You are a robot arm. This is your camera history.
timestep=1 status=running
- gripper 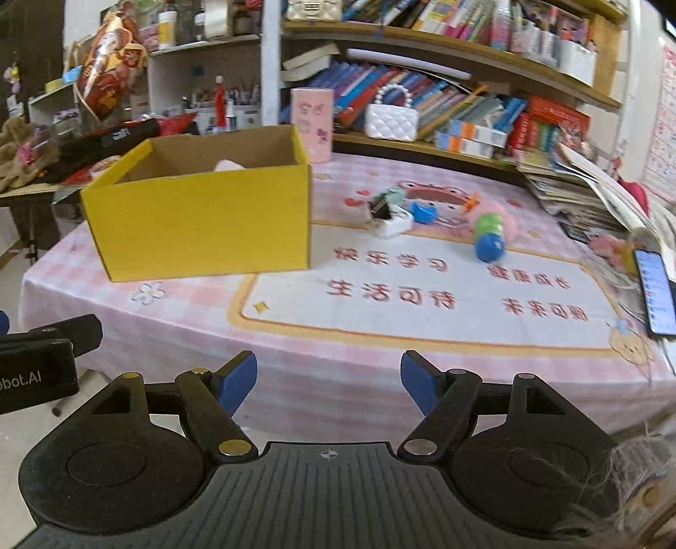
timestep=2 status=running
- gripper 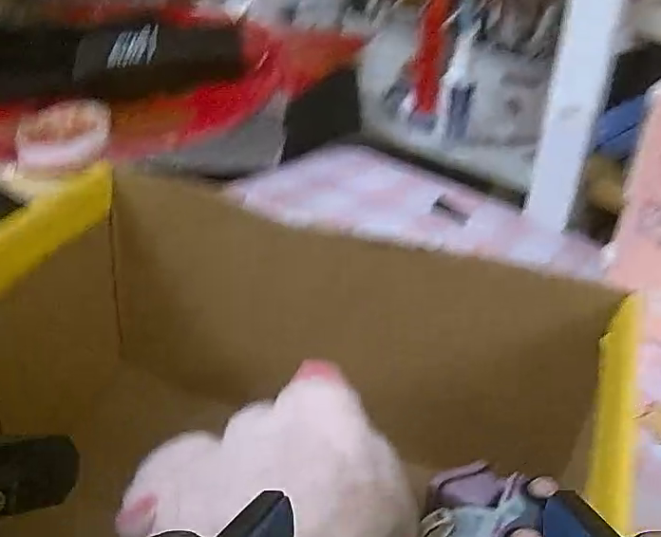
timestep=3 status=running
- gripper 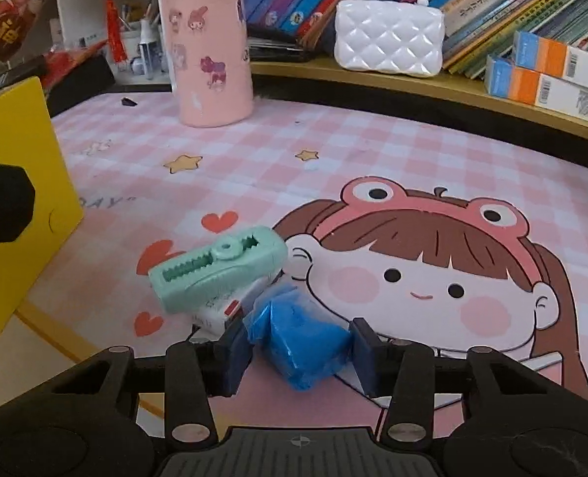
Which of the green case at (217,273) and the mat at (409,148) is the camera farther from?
mat
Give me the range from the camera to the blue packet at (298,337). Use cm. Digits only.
12.8
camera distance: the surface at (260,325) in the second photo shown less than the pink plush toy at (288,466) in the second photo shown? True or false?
false
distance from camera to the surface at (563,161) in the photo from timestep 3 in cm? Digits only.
30.1
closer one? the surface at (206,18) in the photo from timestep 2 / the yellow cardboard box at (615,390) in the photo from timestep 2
yellow cardboard box at (615,390) in the photo from timestep 2
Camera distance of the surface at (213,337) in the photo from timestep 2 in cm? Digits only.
32.3
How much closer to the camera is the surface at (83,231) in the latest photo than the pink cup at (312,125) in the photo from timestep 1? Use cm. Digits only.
33.5
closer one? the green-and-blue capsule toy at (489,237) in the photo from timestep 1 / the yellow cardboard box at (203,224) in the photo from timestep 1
yellow cardboard box
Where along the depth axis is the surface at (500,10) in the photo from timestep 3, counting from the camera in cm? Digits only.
31.2
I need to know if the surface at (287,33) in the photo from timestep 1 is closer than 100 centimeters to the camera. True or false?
true
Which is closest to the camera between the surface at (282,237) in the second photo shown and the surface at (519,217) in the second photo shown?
surface at (282,237) in the second photo shown
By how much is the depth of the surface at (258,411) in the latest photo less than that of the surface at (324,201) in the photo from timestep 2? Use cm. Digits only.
42.3
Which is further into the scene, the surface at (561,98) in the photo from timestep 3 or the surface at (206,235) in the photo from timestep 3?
surface at (561,98) in the photo from timestep 3
